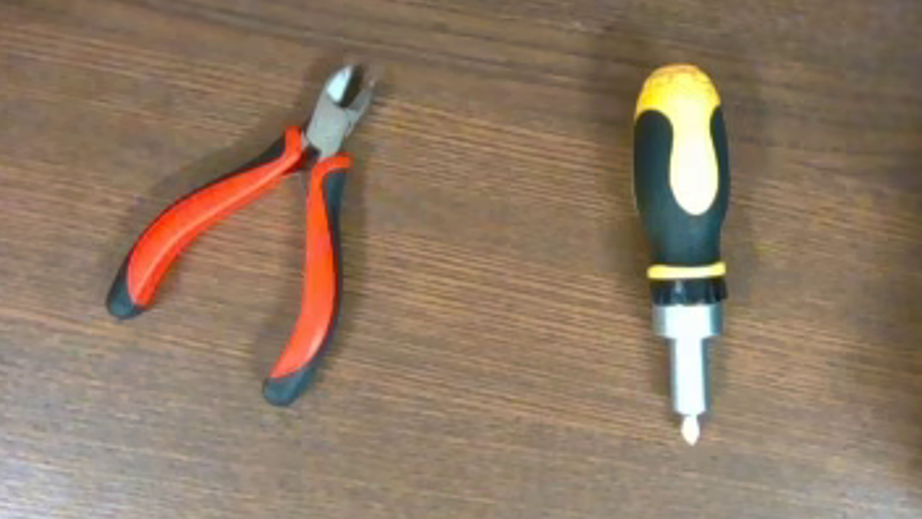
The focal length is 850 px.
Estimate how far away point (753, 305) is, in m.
0.288
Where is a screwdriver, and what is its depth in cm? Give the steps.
Pixel: (682, 176)
Edge pixels: (682, 66), (682, 433)
Apparent size = 433 - 66 = 367 px
True size ≈ 11.9 cm
Depth = focal length × true size / apparent size = 850 × 11.9 / 367 = 27.6 cm
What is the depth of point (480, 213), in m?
0.285
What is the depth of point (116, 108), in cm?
28.0
